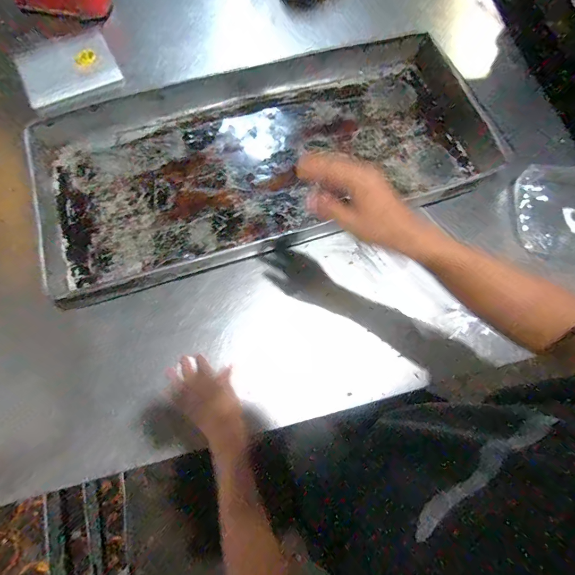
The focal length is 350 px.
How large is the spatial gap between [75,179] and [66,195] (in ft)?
0.126

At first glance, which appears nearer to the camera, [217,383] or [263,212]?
[217,383]

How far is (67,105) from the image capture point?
28.63 inches

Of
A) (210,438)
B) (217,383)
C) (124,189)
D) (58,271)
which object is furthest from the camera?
(124,189)

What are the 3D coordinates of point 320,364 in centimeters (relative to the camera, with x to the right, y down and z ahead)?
(5.6, 13.1, 59.3)

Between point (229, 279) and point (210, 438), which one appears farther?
point (229, 279)

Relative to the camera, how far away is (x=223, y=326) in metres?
0.587

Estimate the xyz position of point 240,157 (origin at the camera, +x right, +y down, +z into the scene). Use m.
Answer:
(-0.091, -0.253, 0.673)

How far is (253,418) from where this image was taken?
52.6 cm

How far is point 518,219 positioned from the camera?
64.3 cm

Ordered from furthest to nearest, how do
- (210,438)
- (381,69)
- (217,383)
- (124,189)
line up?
(381,69), (124,189), (217,383), (210,438)

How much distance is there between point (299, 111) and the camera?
2.334ft

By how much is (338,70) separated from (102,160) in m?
0.527

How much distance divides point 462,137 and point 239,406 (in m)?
0.670

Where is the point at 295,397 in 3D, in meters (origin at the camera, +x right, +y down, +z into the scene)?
(0.014, 0.182, 0.573)

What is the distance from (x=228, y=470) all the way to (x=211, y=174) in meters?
0.504

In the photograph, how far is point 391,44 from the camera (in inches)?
28.55

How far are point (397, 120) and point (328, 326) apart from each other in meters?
0.459

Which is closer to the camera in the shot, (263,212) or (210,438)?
(210,438)

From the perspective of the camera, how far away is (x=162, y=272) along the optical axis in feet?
1.793

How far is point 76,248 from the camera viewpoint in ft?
2.015

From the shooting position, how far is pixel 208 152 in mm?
677

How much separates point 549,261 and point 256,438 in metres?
0.602
